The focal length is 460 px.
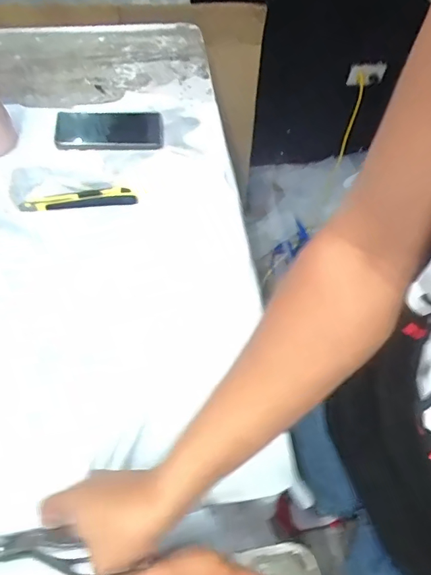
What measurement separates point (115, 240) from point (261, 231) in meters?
0.99

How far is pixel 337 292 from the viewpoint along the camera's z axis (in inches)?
12.39

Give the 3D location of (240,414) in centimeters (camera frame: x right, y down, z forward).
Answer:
(1.8, 9.2, 33.2)

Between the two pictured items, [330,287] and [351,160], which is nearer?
[330,287]

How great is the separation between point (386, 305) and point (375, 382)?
9.9 centimetres

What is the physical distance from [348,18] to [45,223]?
1.25 metres

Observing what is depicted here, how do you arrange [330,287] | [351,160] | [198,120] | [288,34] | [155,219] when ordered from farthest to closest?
[351,160], [288,34], [198,120], [155,219], [330,287]

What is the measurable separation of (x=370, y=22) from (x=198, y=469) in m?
1.54

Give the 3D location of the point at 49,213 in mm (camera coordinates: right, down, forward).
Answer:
(-235, -105, 649)

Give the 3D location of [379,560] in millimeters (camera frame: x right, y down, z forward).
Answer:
(192, 318, 533)

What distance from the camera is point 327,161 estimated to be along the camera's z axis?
1.77 meters

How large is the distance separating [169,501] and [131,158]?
525mm

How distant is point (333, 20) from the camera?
1404 millimetres

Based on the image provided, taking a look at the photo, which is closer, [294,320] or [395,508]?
[294,320]

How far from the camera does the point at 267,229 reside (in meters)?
1.62

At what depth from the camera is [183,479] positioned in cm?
34.3

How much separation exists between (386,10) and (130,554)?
1.63 m

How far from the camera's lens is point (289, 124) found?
1611 millimetres

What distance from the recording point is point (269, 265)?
5.014 ft

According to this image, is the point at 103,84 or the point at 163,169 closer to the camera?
the point at 163,169

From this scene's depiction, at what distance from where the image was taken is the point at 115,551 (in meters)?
0.34

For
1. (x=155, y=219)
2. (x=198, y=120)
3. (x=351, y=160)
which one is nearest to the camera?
(x=155, y=219)

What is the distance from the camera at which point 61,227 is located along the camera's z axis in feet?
2.17
